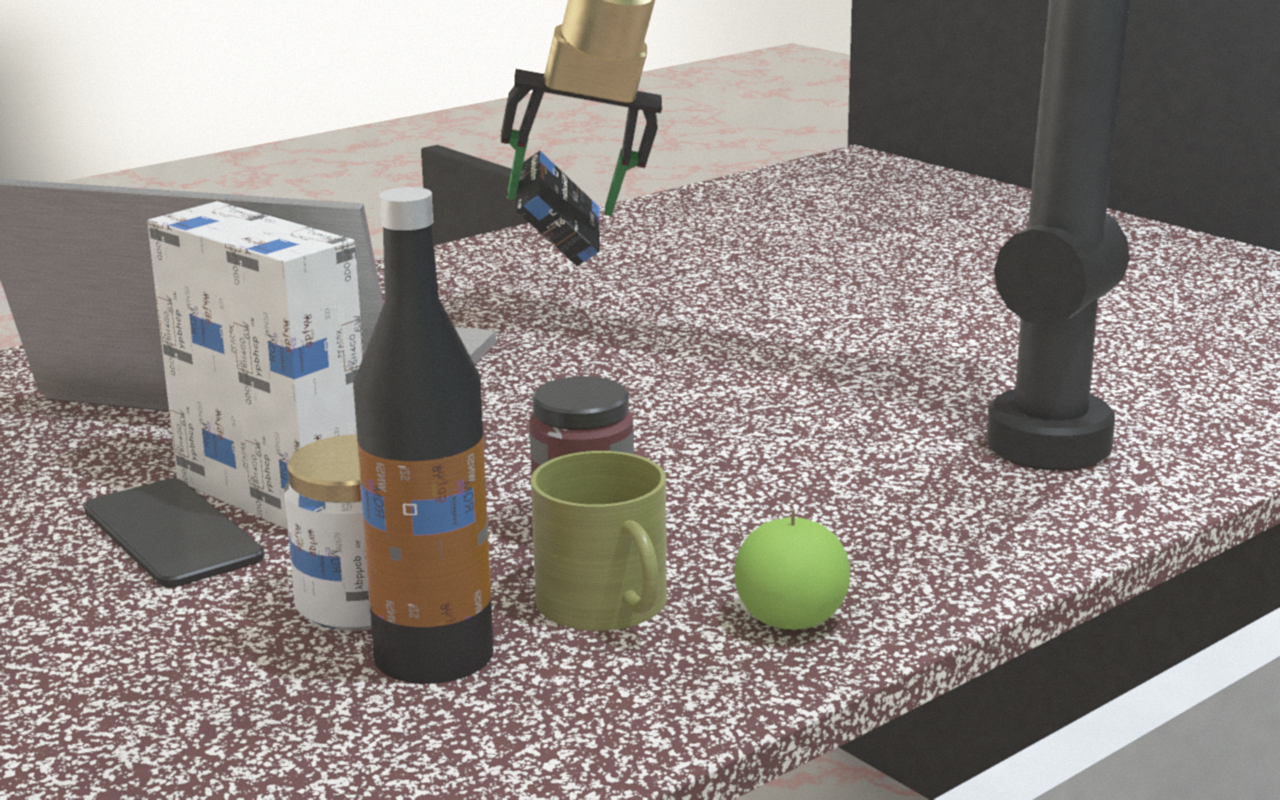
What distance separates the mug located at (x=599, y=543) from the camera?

~1.19 meters

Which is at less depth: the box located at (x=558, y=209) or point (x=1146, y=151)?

The box located at (x=558, y=209)

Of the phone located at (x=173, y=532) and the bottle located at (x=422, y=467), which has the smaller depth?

The bottle

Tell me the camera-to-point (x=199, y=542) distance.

~1.32 meters

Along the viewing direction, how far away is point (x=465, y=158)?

~4.30 meters

